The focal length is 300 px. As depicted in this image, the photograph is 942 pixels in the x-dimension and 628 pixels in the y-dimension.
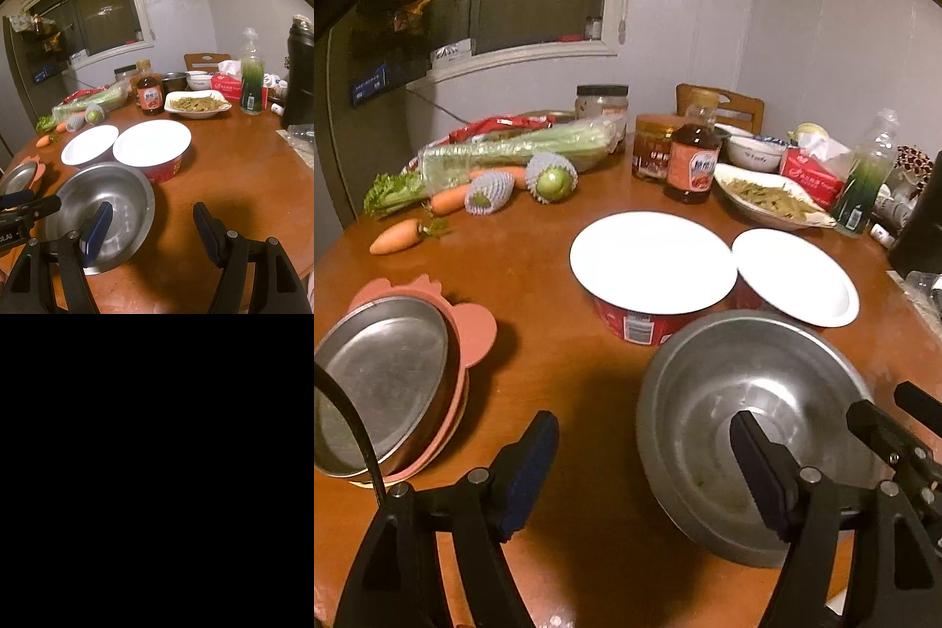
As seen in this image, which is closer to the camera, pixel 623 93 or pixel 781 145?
pixel 623 93

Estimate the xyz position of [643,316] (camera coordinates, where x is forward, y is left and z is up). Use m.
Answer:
(0.171, -0.009, -0.001)

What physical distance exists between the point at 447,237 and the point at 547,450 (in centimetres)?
30.9

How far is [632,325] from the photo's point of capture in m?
0.18

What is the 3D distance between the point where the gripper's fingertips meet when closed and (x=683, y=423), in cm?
4.1

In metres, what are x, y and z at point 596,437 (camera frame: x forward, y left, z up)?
(0.160, 0.019, -0.071)

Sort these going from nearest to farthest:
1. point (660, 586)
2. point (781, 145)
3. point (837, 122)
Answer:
point (660, 586), point (781, 145), point (837, 122)

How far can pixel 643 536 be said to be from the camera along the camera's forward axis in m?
0.12

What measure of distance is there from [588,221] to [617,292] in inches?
7.01

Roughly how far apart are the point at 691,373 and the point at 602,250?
0.10m

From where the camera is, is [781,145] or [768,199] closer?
[768,199]

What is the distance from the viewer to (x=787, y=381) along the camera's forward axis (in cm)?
17.2

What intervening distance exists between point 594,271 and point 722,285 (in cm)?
7.9

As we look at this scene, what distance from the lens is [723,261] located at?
192 mm

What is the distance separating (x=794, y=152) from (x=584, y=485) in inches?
21.74

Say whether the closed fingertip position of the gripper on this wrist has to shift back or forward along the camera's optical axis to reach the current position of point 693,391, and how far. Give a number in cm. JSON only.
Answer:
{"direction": "forward", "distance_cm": 3.5}

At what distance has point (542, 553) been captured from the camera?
0.11m

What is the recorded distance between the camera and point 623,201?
0.35 m

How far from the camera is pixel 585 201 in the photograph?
35.1cm

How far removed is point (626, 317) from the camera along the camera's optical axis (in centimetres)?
17.8

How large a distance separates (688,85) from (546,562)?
1.35m

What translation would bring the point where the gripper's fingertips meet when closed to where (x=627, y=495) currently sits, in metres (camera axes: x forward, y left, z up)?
(0.010, 0.010, -0.052)

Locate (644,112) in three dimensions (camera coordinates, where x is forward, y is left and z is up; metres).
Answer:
(1.167, -0.061, 0.956)

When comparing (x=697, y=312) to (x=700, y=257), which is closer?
(x=697, y=312)

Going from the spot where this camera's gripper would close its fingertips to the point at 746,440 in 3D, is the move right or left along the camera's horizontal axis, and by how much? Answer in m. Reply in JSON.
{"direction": "right", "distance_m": 0.030}

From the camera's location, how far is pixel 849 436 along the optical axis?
131mm

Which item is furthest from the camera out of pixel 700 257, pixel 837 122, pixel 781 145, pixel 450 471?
pixel 837 122
